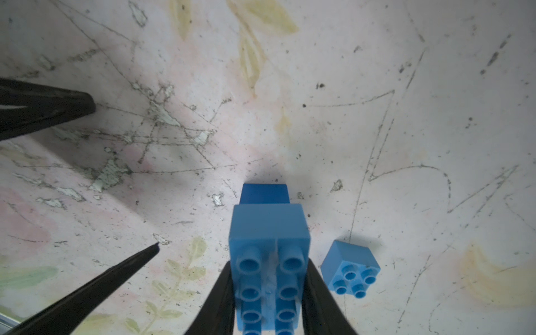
By how much, and which way, is the small light blue brick at [350, 269] off to the side of the gripper? Answer in cm. Leave out the unit. Positive means right.
Answer: 6.2
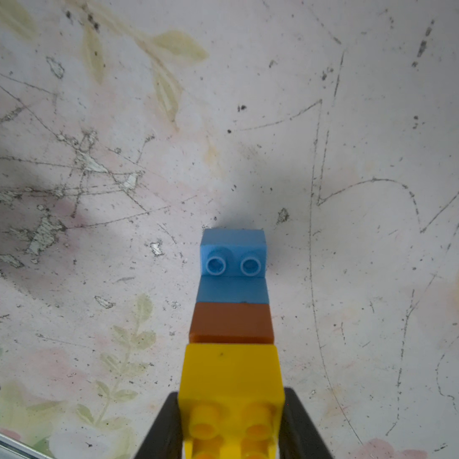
By how much, and which way, is the yellow brick at [231, 385] off to the side of the gripper? Answer in cm. Leave out the unit. Positive means right.
Answer: 0.1
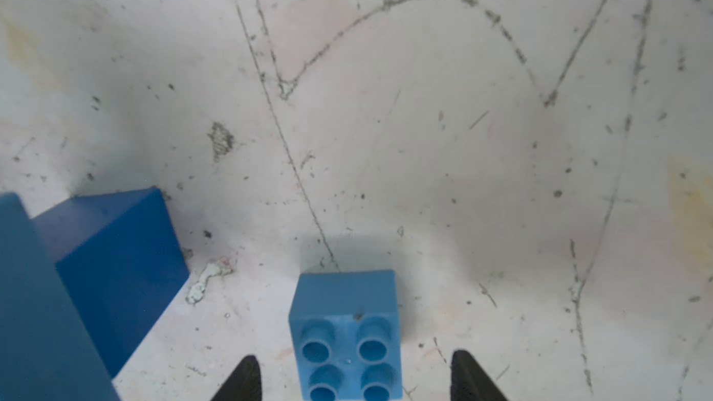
By how much, and which way, is the small light blue brick at [344, 322] off to the side of the gripper? Answer in cm. Leave out the unit. Use signs: + is right.
Answer: -0.3
